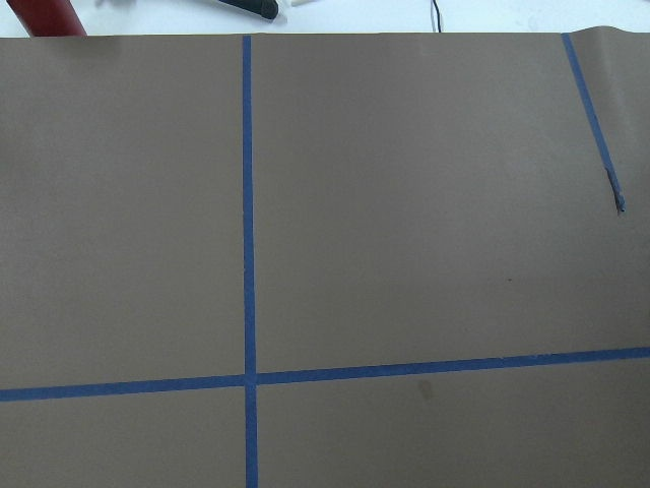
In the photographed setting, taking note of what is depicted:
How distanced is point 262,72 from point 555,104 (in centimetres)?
34.4

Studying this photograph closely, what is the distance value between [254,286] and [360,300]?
4.06 inches

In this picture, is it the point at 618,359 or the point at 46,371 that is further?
the point at 618,359

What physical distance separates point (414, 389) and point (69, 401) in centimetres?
30.5

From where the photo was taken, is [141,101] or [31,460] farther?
[141,101]

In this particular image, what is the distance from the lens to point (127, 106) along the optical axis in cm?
51.8

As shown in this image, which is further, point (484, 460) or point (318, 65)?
point (318, 65)

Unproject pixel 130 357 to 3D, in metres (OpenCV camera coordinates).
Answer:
(-0.176, 0.100, 0.426)

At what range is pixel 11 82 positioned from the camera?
52.0 cm

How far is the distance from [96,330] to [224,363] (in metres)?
0.121

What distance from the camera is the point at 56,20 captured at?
555 millimetres

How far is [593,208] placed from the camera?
0.508 metres

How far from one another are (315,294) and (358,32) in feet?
1.439

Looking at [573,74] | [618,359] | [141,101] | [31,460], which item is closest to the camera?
[31,460]

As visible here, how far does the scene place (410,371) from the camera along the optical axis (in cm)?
43.6

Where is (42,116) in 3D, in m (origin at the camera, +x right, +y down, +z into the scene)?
(-0.306, -0.141, 0.508)

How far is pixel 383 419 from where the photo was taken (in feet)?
1.380

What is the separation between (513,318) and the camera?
46.0cm

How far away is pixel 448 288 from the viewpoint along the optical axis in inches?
18.39

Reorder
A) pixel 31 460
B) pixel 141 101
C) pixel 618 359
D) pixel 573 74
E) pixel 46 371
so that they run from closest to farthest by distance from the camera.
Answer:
pixel 31 460, pixel 46 371, pixel 618 359, pixel 141 101, pixel 573 74

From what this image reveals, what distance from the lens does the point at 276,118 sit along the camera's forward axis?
525mm

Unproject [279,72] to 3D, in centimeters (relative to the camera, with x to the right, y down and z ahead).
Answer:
(-5.3, -20.1, 54.7)

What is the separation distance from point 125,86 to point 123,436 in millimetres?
366
